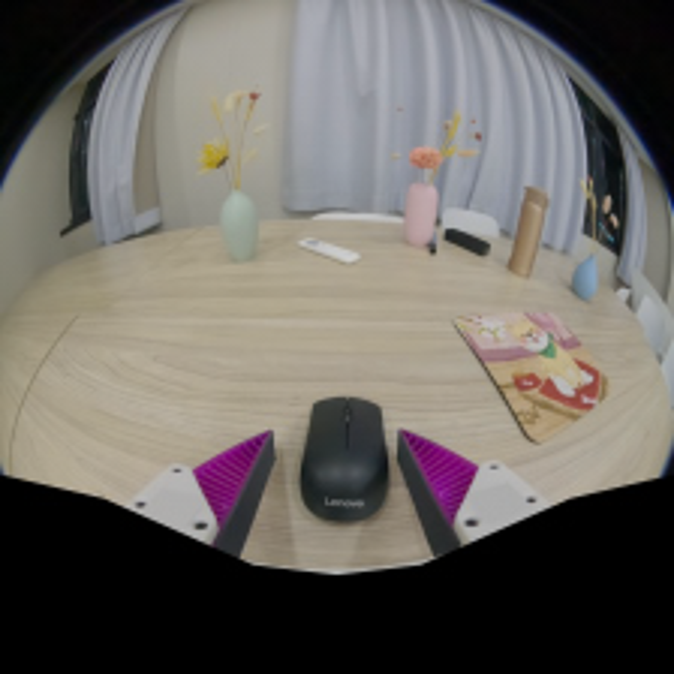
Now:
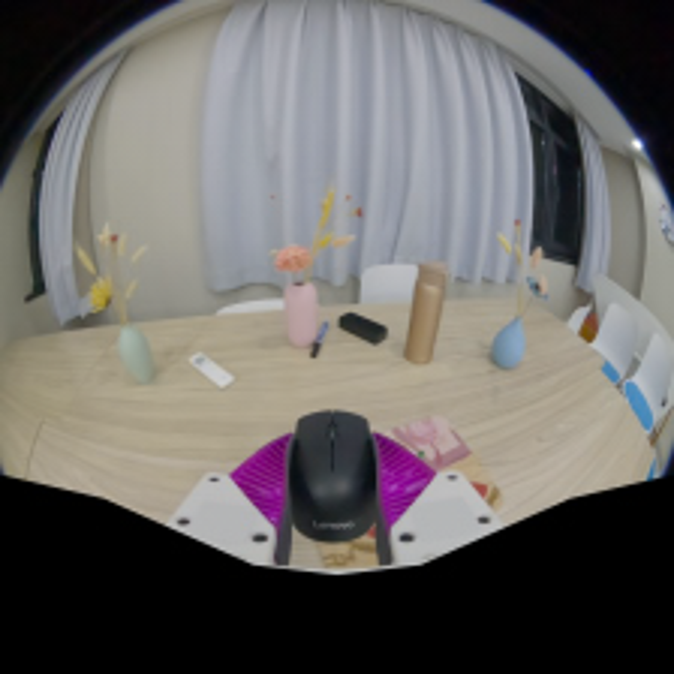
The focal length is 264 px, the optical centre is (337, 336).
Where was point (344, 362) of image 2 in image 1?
[461, 262]
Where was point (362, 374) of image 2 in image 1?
[481, 272]
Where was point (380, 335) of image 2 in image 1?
[485, 249]
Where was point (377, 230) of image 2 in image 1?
[458, 174]
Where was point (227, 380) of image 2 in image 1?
[352, 257]
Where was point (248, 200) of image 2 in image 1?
[338, 128]
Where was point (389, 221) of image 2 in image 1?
[468, 169]
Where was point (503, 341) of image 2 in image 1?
[583, 272]
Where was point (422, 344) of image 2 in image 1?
[527, 257]
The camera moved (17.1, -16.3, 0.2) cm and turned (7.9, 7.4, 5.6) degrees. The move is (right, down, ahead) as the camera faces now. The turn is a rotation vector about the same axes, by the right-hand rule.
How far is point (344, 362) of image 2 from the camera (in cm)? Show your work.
Match in image 1: (461, 262)
Lens distortion: too large to triangulate
Depth by eye ≈ 55.7 cm
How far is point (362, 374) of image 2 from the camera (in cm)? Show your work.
Match in image 1: (481, 272)
Lens distortion: too large to triangulate
Depth by eye ≈ 52.3 cm
